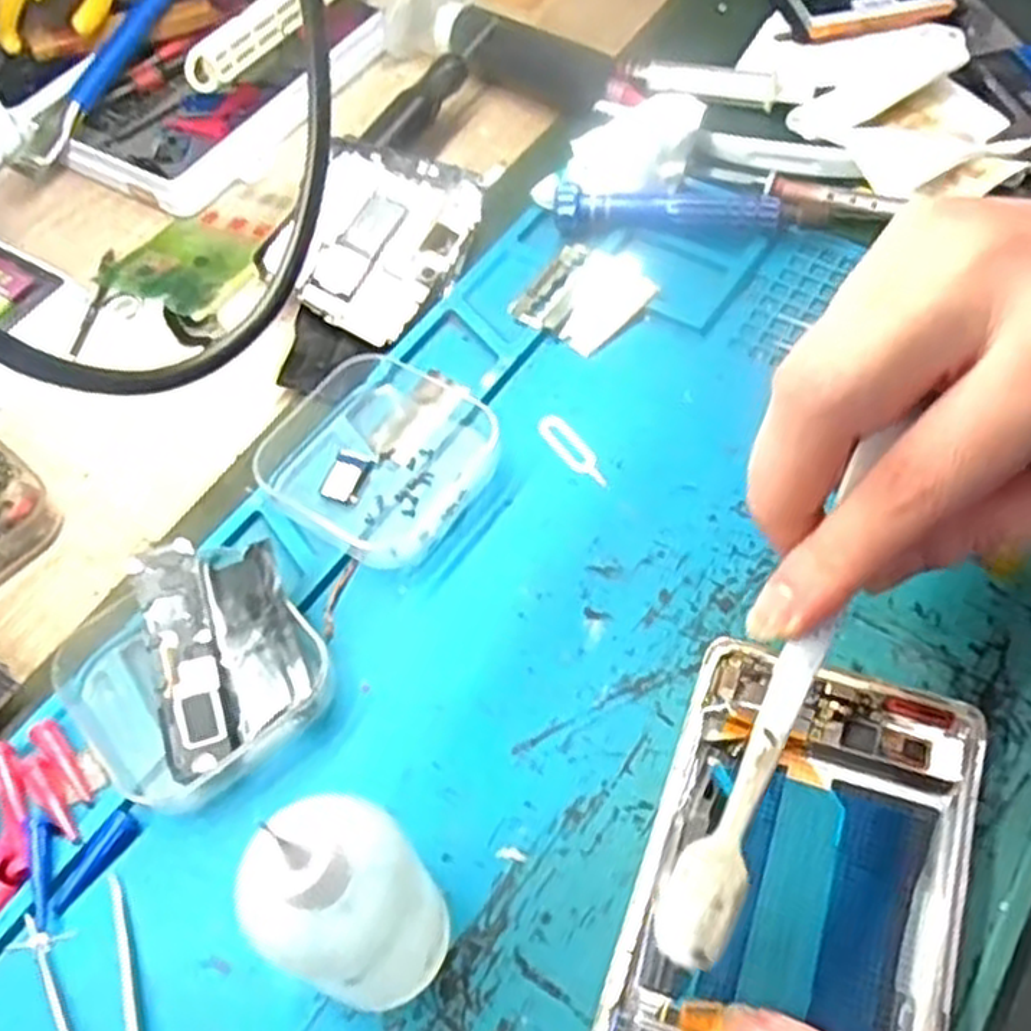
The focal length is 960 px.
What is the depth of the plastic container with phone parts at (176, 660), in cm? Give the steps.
Endpoints: (86, 747), (288, 595)
Physical size ≈ 7.1 cm
Apparent size = √((288 − 86)² + (747 − 595)²) = 253 px
Distance from the camera = focal length × physical size ÷ apparent size = 960 × 7.1 ÷ 253 = 26.9 cm
